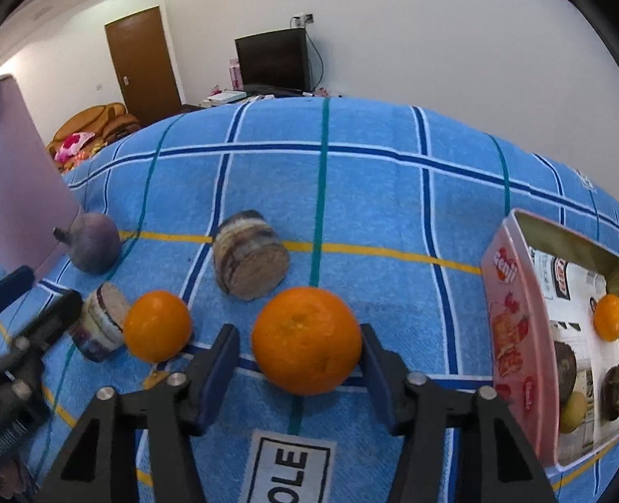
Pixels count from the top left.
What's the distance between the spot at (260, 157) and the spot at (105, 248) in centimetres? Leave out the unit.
14.0
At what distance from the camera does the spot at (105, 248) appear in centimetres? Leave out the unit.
14.7
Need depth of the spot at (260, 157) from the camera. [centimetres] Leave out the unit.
18.5
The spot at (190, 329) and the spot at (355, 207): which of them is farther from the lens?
spot at (355, 207)
